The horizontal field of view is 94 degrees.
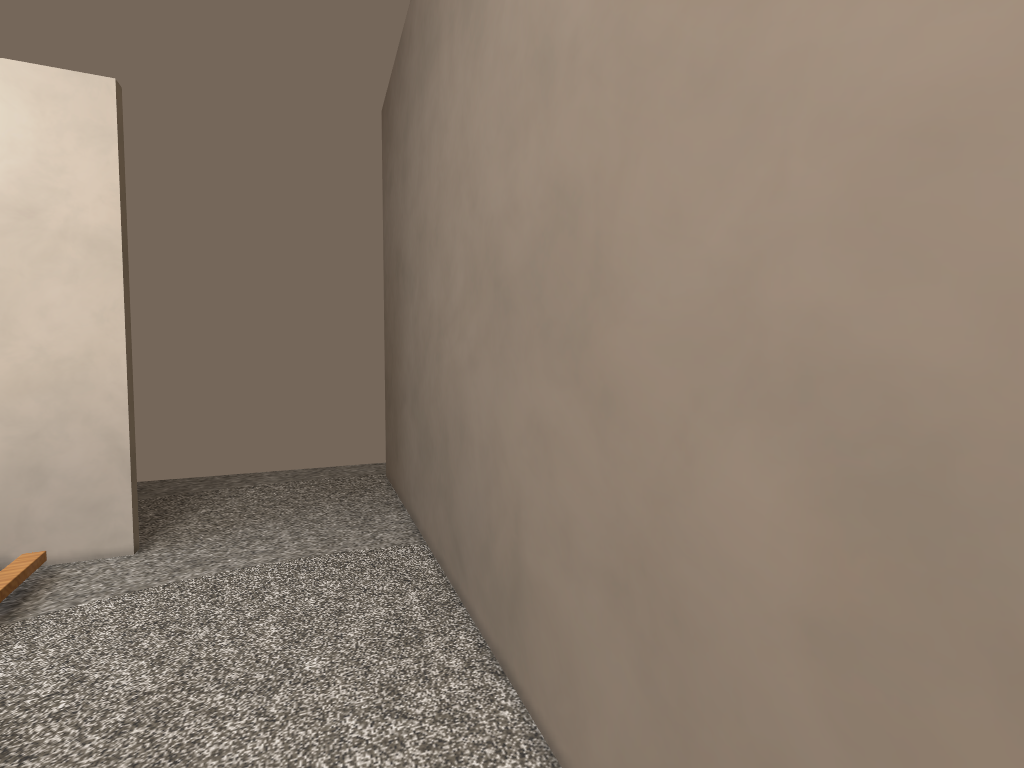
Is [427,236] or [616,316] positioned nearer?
[616,316]

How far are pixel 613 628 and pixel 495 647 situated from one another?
0.576m

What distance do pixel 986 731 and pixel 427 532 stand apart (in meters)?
1.707

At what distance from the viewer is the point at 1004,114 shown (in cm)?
28.7

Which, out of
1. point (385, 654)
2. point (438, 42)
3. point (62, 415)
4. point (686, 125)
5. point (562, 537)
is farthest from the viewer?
point (62, 415)

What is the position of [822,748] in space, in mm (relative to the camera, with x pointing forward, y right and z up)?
(399, 260, -305)

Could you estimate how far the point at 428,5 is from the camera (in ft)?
5.487

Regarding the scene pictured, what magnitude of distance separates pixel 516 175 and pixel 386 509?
5.827 feet

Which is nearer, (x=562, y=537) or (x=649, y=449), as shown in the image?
(x=649, y=449)

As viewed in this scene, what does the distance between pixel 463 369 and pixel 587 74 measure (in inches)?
31.69

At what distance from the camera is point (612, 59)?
659mm

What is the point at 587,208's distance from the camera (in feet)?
2.382

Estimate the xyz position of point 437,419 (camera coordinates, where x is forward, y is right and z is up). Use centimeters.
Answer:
(165.9, -25.9, -12.3)

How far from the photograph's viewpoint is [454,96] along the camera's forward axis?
4.558ft

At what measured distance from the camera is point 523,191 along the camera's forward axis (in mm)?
946

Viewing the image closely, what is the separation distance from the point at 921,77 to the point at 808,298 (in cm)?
16.0

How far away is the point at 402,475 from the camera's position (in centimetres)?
237.4

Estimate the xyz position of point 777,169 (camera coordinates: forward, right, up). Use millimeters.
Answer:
(428, 238, 192)

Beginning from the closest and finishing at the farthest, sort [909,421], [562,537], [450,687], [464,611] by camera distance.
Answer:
[909,421] < [562,537] < [450,687] < [464,611]

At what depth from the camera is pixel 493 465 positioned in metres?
1.137

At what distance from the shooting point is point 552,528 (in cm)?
85.5

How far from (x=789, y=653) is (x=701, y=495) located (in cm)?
15.7

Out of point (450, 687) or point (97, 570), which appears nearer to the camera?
point (450, 687)
